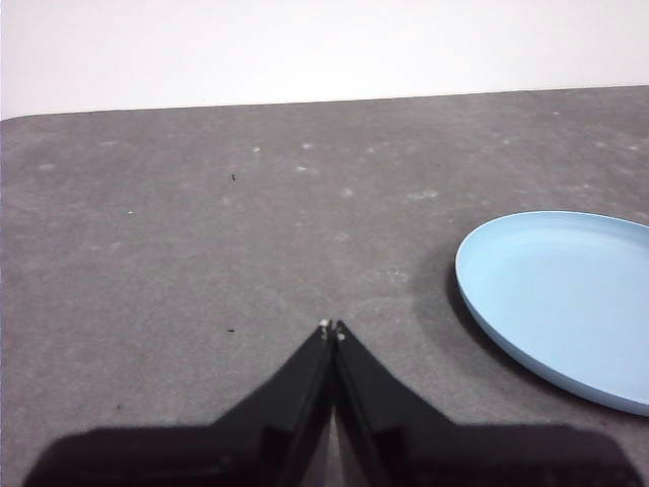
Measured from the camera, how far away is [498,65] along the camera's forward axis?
2.573ft

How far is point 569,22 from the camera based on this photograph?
0.765 meters

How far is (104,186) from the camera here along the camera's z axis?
484mm

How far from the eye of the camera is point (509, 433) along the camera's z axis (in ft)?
0.184

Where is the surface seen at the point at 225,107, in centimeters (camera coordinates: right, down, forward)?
(-16.8, -21.6, 72.7)

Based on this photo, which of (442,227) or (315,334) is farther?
(442,227)

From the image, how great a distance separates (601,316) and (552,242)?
0.278ft

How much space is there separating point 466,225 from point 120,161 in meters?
0.396

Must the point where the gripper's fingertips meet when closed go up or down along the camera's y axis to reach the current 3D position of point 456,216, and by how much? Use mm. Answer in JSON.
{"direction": "up", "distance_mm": 53}

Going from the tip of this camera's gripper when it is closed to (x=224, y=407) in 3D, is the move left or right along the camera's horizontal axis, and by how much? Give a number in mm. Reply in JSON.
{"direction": "left", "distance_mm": 59}

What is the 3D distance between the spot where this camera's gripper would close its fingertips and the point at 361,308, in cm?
19.1

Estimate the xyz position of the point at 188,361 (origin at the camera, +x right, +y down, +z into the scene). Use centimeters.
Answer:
(-8.7, 7.1, 27.9)

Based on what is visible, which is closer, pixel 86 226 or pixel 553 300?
pixel 553 300

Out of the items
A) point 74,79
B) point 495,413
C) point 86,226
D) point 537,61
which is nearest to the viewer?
point 495,413

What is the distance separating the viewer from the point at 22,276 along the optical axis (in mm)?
348

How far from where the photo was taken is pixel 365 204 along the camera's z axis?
455mm

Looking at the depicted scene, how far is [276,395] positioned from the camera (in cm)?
8.9

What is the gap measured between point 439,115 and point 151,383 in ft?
1.902

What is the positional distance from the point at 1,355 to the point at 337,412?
0.868 ft

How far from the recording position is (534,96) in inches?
30.83

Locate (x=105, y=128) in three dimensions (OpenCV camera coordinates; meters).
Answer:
(-0.310, -0.159, 0.635)

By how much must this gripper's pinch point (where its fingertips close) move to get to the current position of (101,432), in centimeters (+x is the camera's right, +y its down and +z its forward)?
(-2.8, -0.4, -7.5)

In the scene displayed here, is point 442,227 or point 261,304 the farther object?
point 442,227

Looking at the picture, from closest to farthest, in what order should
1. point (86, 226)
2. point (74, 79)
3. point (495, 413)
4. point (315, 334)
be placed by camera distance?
point (315, 334), point (495, 413), point (86, 226), point (74, 79)

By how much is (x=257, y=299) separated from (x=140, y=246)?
127mm

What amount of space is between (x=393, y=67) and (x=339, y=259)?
493 mm

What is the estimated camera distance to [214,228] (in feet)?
1.353
